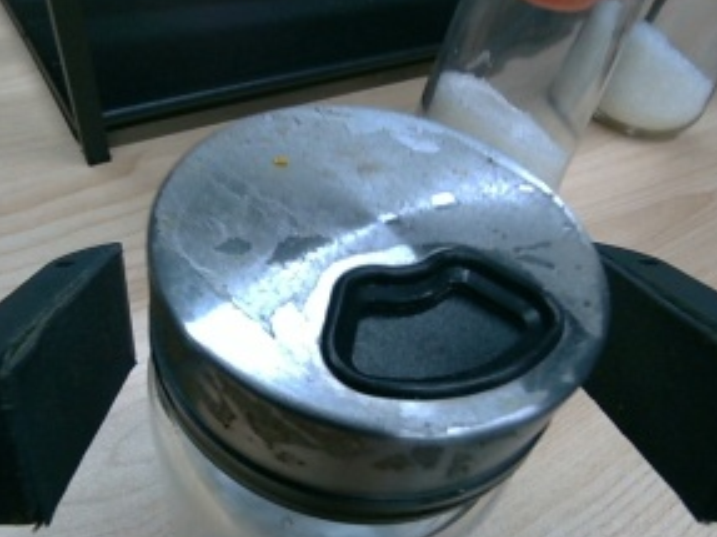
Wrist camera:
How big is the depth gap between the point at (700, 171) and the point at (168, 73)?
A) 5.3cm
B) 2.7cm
A) 5.3cm
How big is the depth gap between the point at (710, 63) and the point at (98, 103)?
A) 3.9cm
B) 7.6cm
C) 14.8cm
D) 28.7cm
B) 7.6cm
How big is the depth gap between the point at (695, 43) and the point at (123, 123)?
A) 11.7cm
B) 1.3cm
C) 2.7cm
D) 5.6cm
D) 5.6cm
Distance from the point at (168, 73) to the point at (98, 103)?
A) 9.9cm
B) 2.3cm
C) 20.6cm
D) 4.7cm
D) 4.7cm
